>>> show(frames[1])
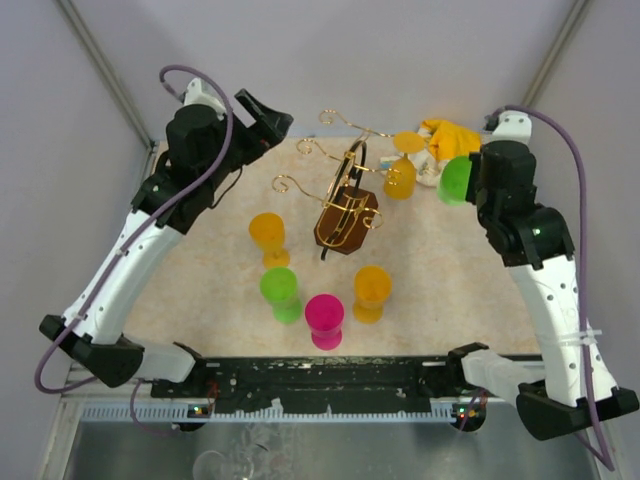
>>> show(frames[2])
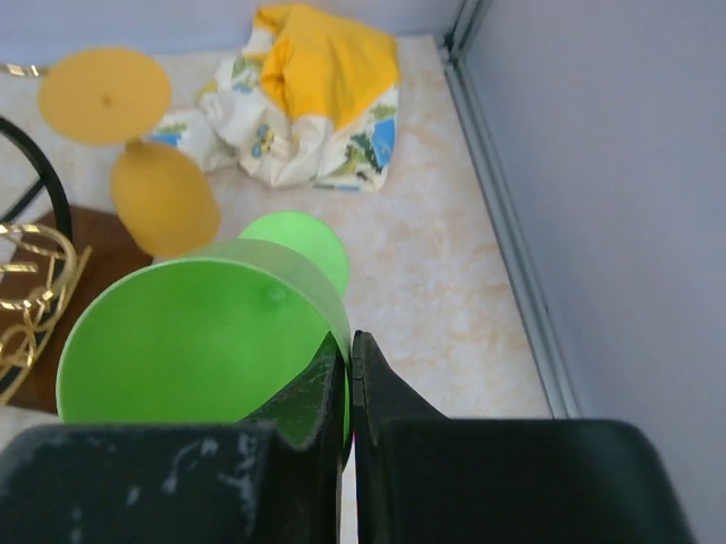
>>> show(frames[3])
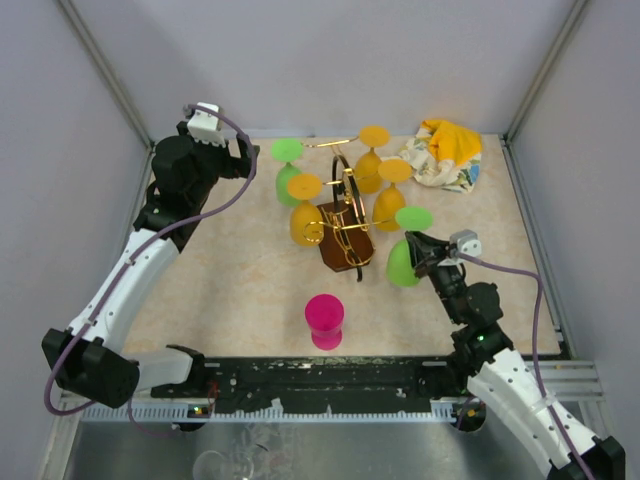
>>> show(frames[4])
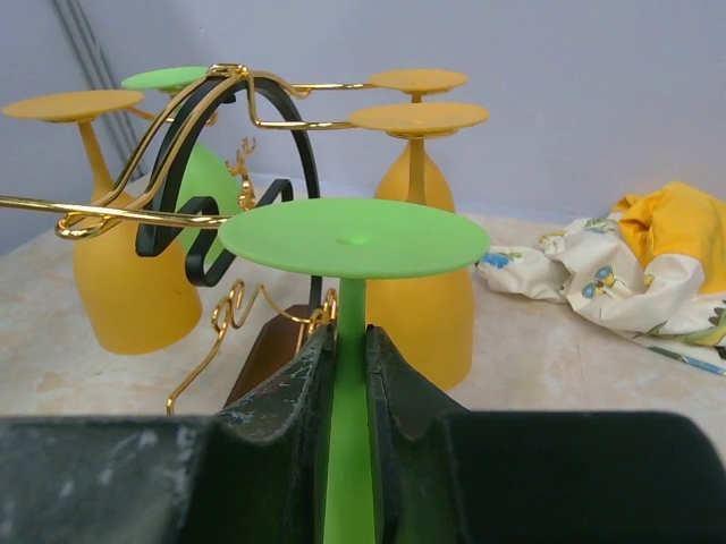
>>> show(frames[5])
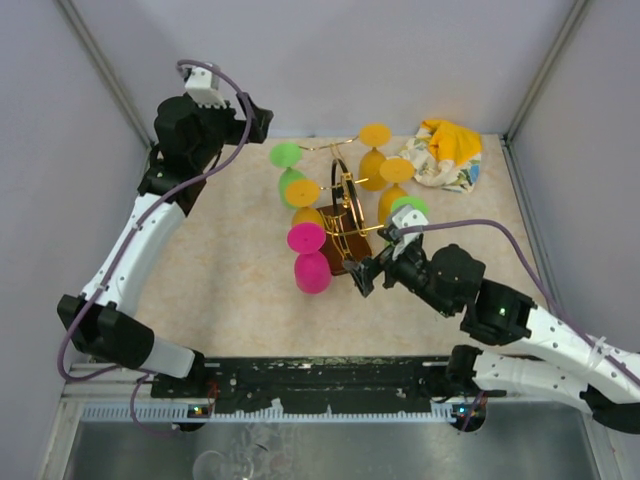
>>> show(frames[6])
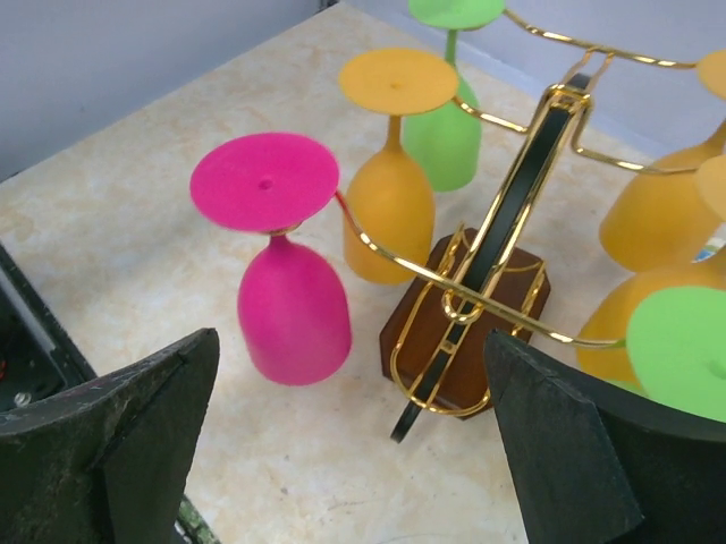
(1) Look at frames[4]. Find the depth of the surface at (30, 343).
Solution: About 520 millimetres
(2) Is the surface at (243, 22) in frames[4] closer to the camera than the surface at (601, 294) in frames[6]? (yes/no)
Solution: No
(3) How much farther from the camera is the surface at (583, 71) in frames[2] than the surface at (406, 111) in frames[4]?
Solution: 201 millimetres
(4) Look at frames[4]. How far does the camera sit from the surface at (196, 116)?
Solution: About 213 millimetres
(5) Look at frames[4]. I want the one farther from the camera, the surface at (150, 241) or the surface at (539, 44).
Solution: The surface at (539, 44)
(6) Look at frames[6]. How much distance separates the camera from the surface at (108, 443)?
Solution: About 83 millimetres
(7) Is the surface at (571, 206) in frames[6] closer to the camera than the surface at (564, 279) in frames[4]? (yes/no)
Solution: No
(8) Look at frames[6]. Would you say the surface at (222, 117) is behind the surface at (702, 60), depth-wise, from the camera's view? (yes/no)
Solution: Yes
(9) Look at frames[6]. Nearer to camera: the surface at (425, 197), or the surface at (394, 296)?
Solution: The surface at (425, 197)
